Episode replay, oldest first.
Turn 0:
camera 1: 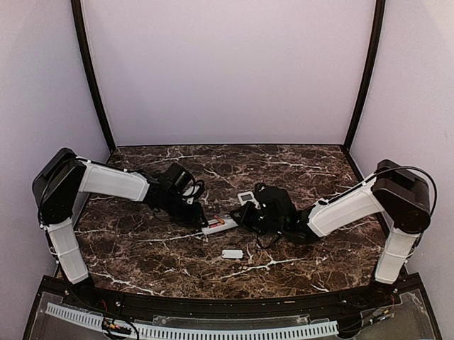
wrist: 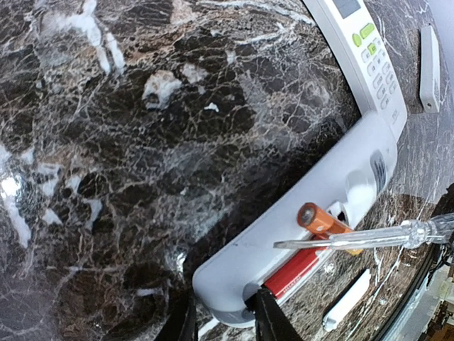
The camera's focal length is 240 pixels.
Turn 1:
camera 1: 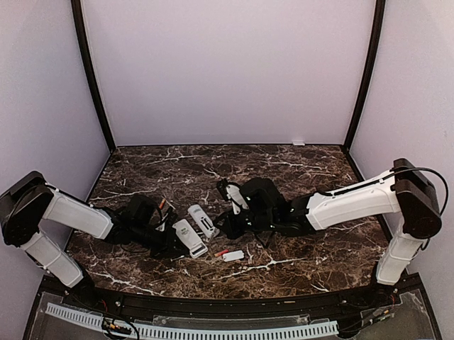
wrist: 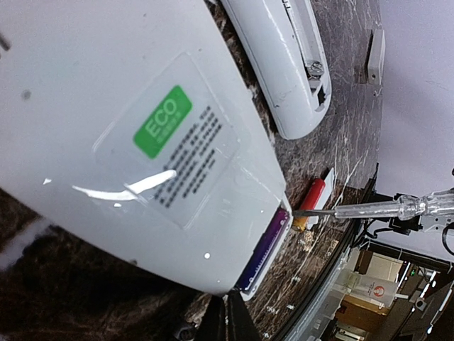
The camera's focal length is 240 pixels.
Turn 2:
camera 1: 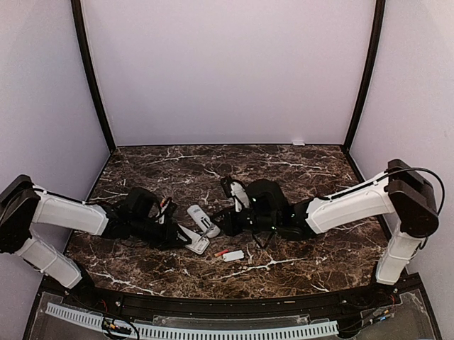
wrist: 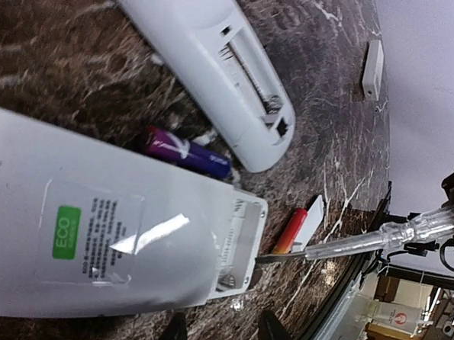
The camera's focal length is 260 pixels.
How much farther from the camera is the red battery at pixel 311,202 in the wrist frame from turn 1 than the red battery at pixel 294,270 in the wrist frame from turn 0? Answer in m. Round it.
0.07
